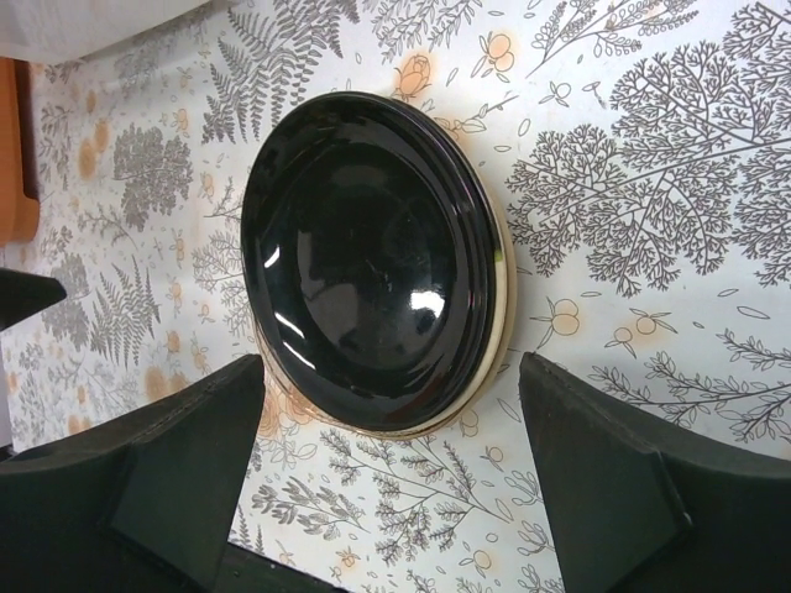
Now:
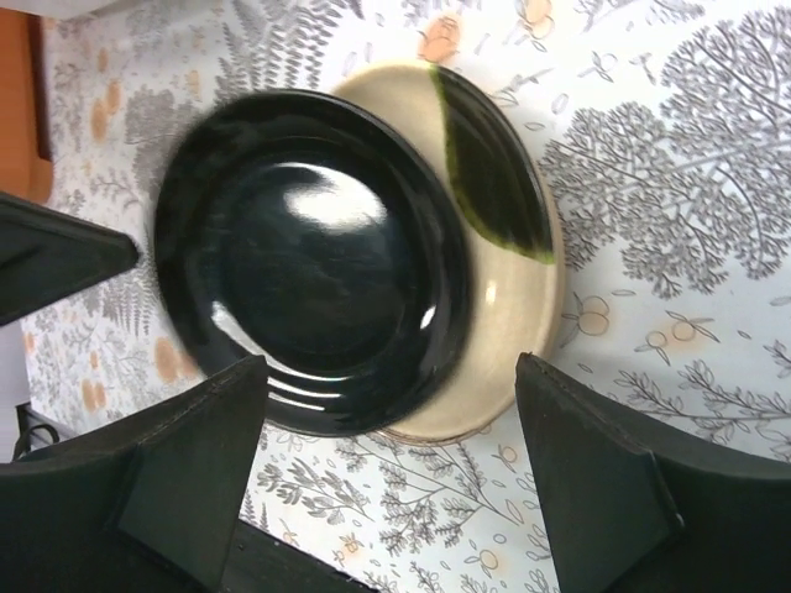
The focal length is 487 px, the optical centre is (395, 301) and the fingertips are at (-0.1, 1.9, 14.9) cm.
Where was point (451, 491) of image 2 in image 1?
[443, 495]
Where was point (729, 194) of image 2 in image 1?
[676, 201]
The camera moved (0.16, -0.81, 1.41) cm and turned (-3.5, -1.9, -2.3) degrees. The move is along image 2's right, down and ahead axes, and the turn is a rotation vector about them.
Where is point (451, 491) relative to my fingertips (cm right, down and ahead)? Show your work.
Same point in image 1: (443, 495)
Lens distortion: small
Corrected for the turn = (443, 495) rotated by (3.5, 1.9, 2.3) degrees = (451, 464)
Disparity in y = 464 − 491 = -27 px
Pixels from centre = 464 − 301 = 163 px
Depth = (focal length × move down − pixels from centre × move ahead) ÷ disparity = (487 × (-0.81) − 163 × 1.41) ÷ (-27) = (-394.47 − 229.83) ÷ (-27) = -624.3 ÷ (-27) = 23.1 cm
Right of the camera = (x − centre x) × depth ÷ focal length = (451 − 395) × 23.1 ÷ 487 = 2.7 cm
Down from the camera = (y − centre y) × depth ÷ focal length = (491 − 301) × 23.1 ÷ 487 = 9.0 cm
From the fingertips = (right, down, depth) − fingertips = (2.7, 9.0, 23.1) − (-0.1, 1.9, 14.9) = (2.8, 7.1, 8.2) cm
Between the fingers? no
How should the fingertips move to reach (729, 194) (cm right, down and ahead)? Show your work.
Same point in image 1: (676, 201)
Lens distortion: small, but the shift is too small to rely on once the turn is undone
Depth by eye ≈ 15.1 cm
Right of the camera ≈ 10.5 cm
Down from the camera ≈ -3.4 cm
From the fingertips = (right, down, depth) − fingertips = (10.5, -3.4, 15.1) − (-0.1, 1.9, 14.9) = (10.6, -5.3, 0.2) cm
Between the fingers? no
